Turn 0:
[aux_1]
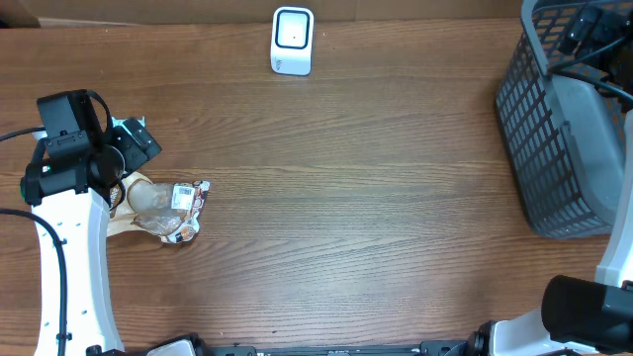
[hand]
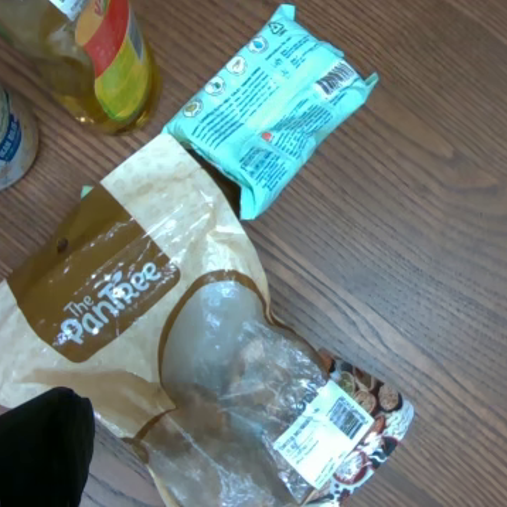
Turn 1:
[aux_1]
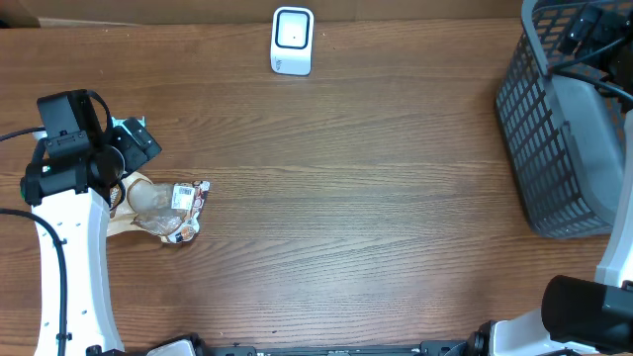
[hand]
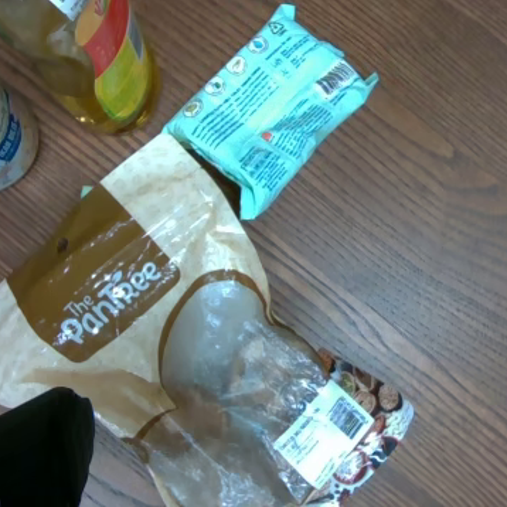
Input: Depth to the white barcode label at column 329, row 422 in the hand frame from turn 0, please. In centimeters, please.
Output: 25.4
